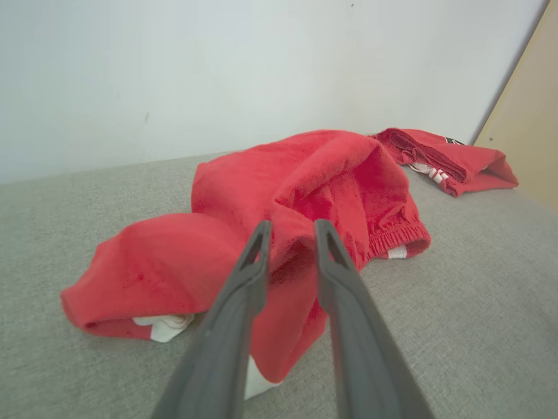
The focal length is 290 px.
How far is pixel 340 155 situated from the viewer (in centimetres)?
17.0

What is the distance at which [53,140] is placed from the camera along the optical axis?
39.0 centimetres

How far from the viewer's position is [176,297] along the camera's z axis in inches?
5.49

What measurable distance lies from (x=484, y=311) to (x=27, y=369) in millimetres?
301

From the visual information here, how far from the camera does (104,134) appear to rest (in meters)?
0.422

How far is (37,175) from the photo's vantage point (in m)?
0.400

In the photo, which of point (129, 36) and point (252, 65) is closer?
point (129, 36)

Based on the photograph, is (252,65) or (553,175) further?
(553,175)

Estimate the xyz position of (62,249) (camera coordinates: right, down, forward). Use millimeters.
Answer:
(-144, 26, 188)

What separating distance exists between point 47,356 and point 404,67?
81.7 cm

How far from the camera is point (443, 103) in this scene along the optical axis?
871 mm

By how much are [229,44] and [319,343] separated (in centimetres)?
45.4

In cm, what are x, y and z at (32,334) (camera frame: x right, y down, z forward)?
(-12.6, 6.4, 14.1)

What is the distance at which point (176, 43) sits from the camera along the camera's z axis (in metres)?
0.411

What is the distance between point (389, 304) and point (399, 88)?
2.245 feet

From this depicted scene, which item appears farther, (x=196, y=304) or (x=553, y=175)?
(x=553, y=175)

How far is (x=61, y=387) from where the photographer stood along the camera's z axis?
12.6 centimetres
